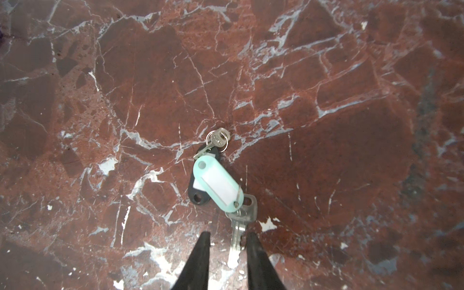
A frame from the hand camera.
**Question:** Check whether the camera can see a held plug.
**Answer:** no

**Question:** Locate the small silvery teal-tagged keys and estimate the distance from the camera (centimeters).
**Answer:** (218, 187), 13 centimeters

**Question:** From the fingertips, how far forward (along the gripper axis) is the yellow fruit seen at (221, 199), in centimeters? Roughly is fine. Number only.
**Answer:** no yellow fruit in this image

